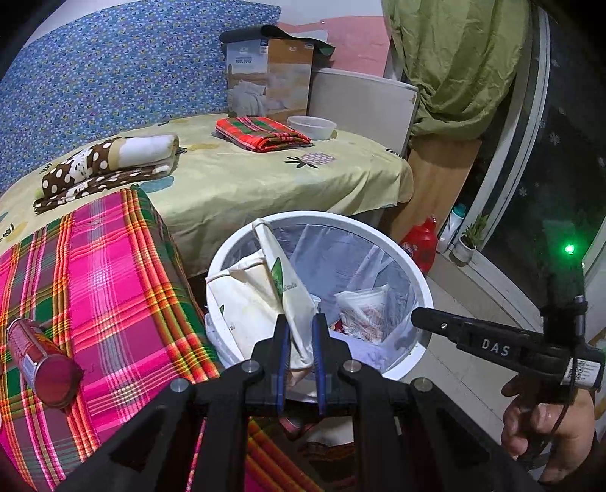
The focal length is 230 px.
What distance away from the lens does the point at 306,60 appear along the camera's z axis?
33.68 inches

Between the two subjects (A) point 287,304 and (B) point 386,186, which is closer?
(A) point 287,304

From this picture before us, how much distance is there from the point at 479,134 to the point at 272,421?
103.2 centimetres

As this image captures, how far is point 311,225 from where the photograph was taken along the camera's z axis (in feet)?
1.059

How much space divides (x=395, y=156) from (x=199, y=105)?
1102 mm

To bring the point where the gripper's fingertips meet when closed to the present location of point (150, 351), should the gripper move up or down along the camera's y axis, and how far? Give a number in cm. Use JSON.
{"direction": "down", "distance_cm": 3.9}

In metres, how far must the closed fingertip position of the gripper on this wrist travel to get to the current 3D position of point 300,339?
0.020

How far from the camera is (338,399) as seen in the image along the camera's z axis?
65 millimetres

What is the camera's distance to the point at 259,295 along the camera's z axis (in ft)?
0.437

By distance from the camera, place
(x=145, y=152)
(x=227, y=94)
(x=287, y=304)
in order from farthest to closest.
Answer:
(x=227, y=94)
(x=145, y=152)
(x=287, y=304)

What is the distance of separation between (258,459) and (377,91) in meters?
1.195

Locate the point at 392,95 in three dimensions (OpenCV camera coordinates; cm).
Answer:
(40.2, -71.7, 76.2)

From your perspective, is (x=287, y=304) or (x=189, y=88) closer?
(x=287, y=304)

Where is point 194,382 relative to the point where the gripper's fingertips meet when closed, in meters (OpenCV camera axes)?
(-0.078, 0.055, 0.014)

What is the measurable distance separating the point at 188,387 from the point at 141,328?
143 mm

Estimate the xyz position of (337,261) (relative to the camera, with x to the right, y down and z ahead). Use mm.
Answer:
(55, 1, 340)

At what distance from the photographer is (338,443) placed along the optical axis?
0.491m

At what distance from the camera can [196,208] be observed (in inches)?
18.00

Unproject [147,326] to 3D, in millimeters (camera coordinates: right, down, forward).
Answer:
(-133, 56, 167)

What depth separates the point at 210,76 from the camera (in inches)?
37.40

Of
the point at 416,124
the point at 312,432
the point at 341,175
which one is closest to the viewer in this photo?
the point at 312,432

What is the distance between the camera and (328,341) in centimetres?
9.4

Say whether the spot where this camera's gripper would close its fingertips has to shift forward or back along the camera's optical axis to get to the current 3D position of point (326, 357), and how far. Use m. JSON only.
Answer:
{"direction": "back", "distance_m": 0.047}

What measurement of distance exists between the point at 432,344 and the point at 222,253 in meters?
0.832

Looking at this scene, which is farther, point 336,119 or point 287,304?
point 336,119

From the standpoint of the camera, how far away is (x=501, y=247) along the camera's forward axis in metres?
0.795

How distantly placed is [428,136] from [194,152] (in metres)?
0.929
